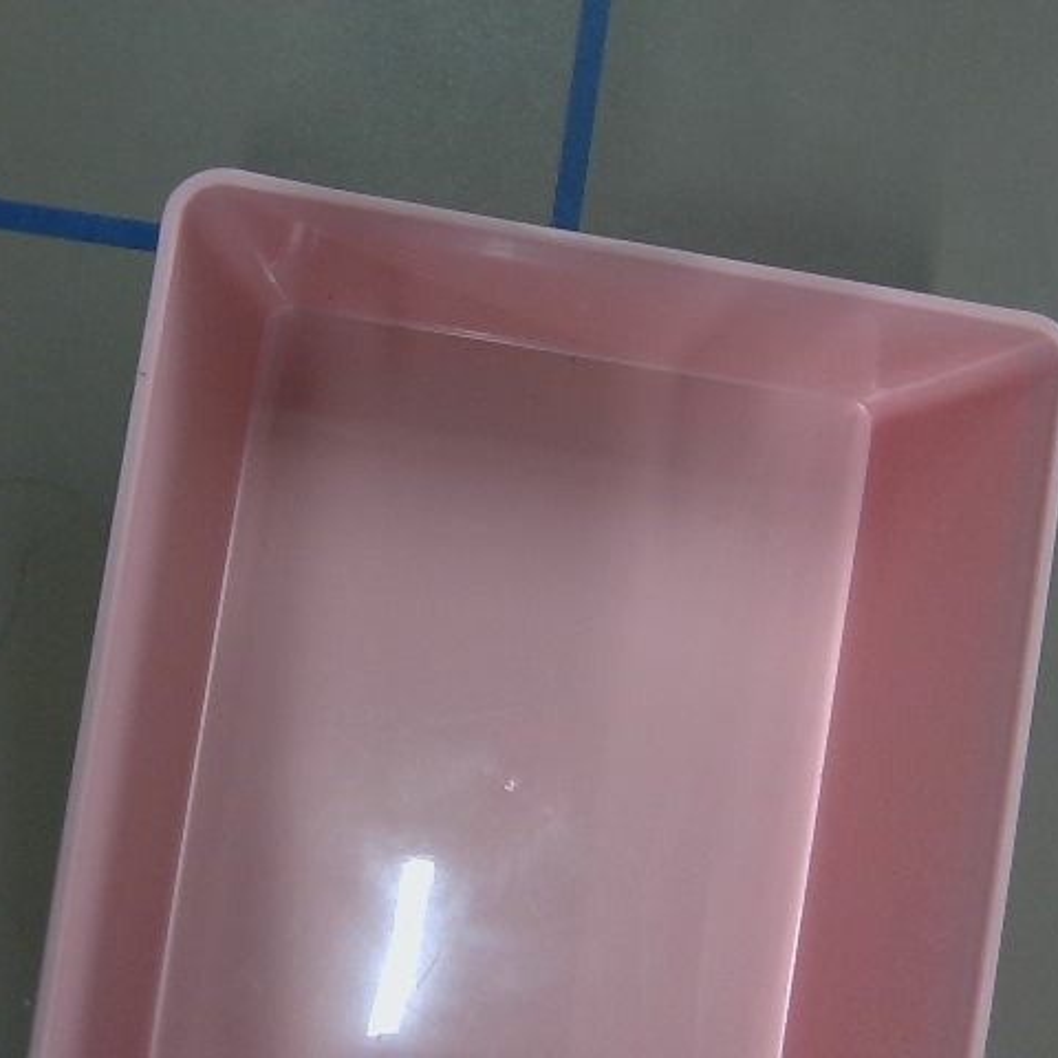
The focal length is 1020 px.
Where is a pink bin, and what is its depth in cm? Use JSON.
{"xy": [549, 704], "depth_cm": 36.5}
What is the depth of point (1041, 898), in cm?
38.2
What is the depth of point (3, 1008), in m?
0.350
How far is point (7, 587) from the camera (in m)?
0.351
